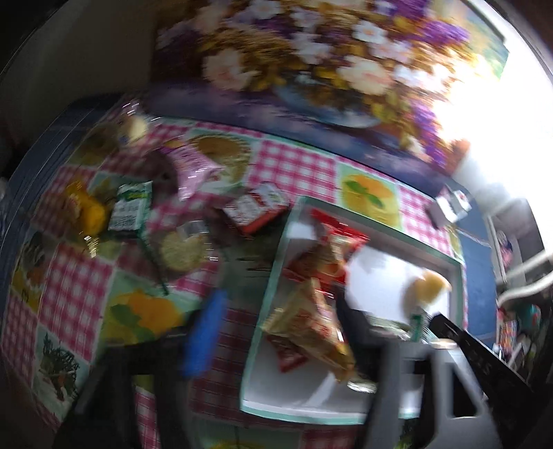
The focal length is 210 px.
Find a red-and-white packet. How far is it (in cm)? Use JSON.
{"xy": [255, 207], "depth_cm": 22.6}
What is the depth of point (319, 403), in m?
0.168
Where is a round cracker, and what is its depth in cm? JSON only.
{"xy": [183, 249], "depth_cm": 19.7}
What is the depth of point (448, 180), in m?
0.301
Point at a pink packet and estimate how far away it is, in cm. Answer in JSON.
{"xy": [194, 165], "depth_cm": 22.7}
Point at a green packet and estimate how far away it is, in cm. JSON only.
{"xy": [131, 207], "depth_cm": 20.0}
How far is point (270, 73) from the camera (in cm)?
24.0
